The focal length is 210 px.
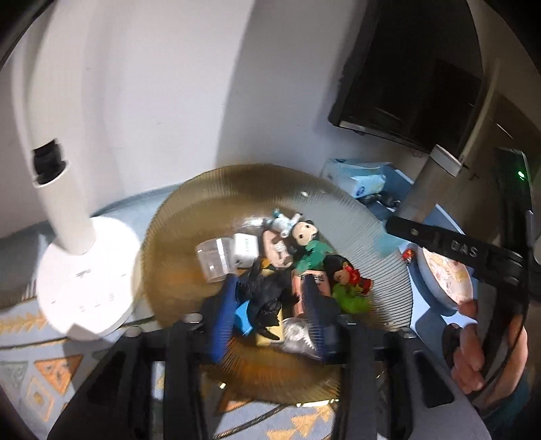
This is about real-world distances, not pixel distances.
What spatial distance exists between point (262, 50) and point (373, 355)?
0.985 feet

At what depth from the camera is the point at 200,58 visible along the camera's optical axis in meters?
0.168

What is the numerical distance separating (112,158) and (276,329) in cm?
26.7

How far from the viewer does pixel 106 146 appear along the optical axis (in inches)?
7.07

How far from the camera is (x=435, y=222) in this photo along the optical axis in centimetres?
37.3

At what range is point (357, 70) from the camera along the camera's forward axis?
163mm

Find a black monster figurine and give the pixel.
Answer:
(264, 295)

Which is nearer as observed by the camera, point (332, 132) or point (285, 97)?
point (285, 97)

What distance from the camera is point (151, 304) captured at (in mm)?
116

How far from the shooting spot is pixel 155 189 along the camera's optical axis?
0.264 metres

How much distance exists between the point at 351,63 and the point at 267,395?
1.009 feet

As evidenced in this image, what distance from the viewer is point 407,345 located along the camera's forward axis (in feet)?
0.181

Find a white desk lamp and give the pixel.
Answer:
[81,271]

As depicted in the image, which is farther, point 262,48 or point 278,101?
point 278,101

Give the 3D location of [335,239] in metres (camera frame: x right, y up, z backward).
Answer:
(0.099, -0.019, -0.293)

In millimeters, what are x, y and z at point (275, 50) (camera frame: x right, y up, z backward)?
(9, 226, -197)

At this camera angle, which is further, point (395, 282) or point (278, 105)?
point (278, 105)

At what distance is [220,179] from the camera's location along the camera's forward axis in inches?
9.59

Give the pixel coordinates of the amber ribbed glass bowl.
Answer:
(338, 210)

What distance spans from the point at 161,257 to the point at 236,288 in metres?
0.095

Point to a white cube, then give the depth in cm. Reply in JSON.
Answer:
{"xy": [245, 249], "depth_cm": 22.1}
